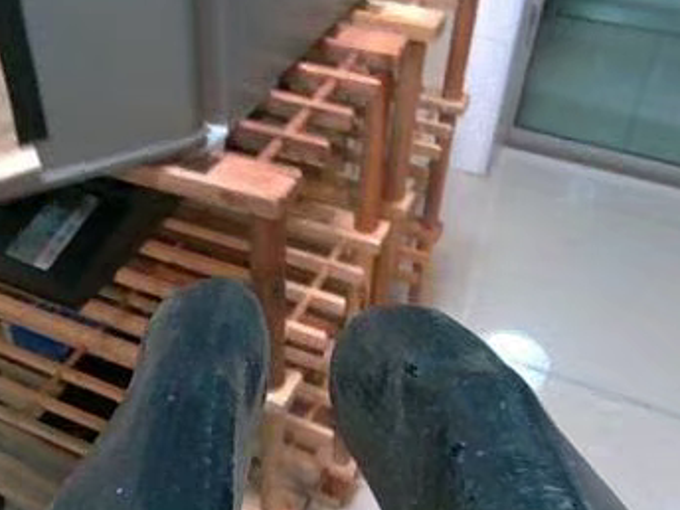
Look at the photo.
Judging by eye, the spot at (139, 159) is 0.462 m from the camera.
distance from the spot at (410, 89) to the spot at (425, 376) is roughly 0.617 m
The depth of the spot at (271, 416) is 0.606 m.
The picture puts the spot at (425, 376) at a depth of 0.079 m.
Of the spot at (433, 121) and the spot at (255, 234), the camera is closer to the spot at (255, 234).
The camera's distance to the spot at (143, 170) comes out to 0.485 m.
